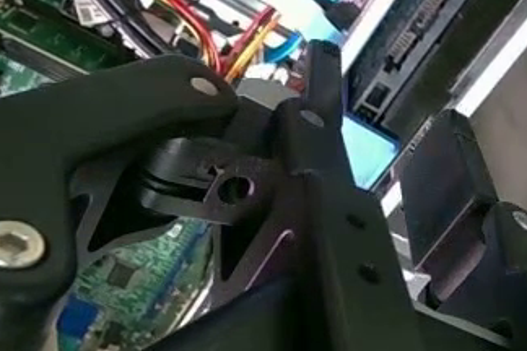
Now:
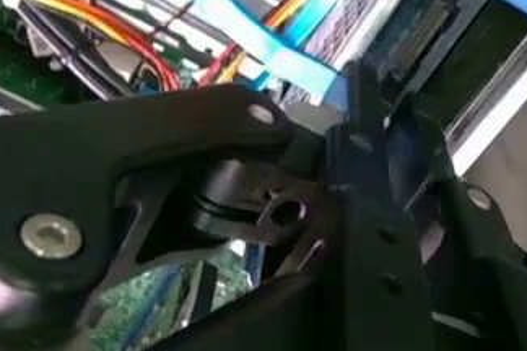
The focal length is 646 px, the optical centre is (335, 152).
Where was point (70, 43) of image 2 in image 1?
[121, 9]
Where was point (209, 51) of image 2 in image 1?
[236, 24]
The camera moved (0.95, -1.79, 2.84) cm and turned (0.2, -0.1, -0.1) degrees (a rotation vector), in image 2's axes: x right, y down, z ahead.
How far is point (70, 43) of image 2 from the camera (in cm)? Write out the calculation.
Same point in image 1: (121, 9)
Lens distortion: small
With the camera's turn undone = (121, 9) rotated by (-0.2, 0.1, 0.1) degrees = (123, 11)
Disparity in x = 123 - 70 = 53 px
Pixels from centre = 123 - 335 = -212 px
Depth = (focal length × move right - pixels from centre × move ahead) / disparity = (646 × 0.95 - (-212) × 2.84) / 53 = (613.7 - (-602.08)) / 53 = 1215.78 / 53 = 22.9 cm
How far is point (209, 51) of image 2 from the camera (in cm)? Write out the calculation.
Same point in image 1: (236, 24)
Lens distortion: small
With the camera's turn undone = (236, 24) rotated by (-0.2, 0.1, 0.1) degrees = (237, 26)
Disparity in x = 237 - 209 = 28 px
Pixels from centre = 237 - 335 = -98 px
Depth = (focal length × move right - pixels from centre × move ahead) / disparity = (646 × 0.95 - (-98) × 2.84) / 28 = (613.7 - (-278.32)) / 28 = 892.02 / 28 = 31.9 cm
